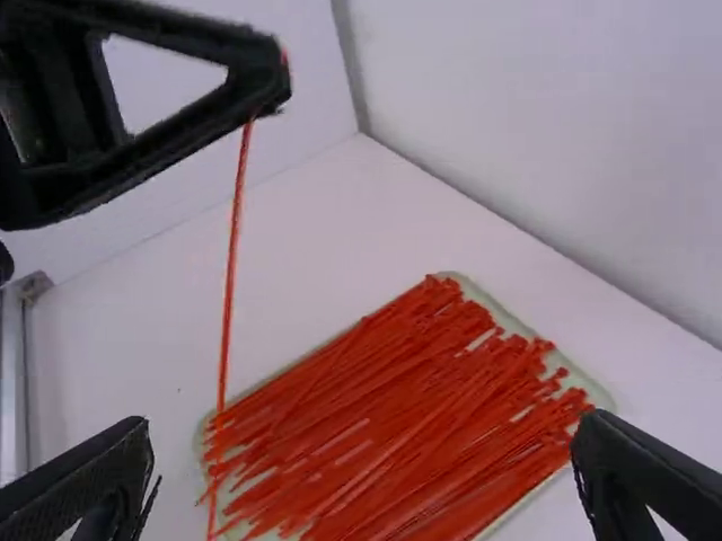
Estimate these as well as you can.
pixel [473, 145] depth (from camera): 660 millimeters.
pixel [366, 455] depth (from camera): 431 millimeters.
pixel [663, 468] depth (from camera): 68 millimeters.
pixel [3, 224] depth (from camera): 117 millimeters.
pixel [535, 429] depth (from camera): 416 millimeters.
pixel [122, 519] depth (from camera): 84 millimeters.
